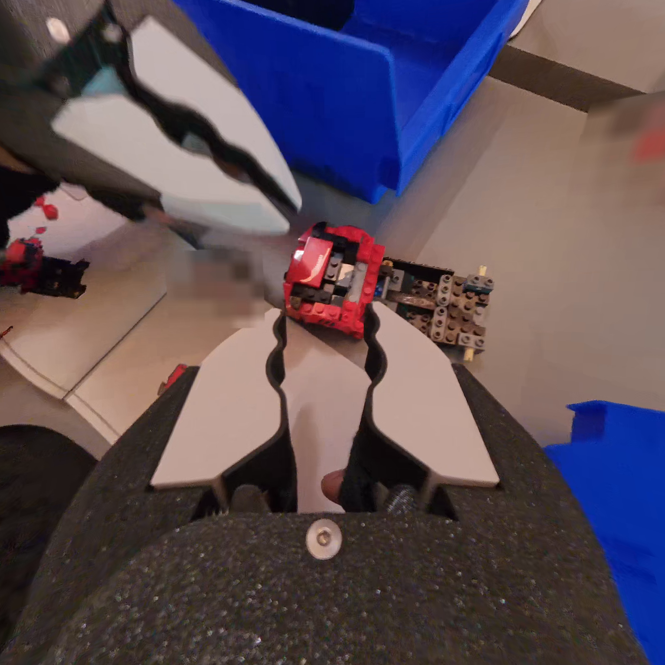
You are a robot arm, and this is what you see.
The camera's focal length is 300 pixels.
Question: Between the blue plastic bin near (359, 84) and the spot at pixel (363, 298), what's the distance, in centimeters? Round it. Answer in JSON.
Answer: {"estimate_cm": 11}

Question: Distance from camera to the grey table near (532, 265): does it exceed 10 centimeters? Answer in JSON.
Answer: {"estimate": true}

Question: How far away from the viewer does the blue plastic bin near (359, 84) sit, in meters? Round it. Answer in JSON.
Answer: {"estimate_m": 0.14}

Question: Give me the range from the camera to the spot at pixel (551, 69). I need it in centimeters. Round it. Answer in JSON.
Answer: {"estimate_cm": 27}

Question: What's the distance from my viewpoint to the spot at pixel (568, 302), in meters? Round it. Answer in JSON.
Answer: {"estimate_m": 0.20}

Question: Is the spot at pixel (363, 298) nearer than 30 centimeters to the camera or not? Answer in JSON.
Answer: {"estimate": true}

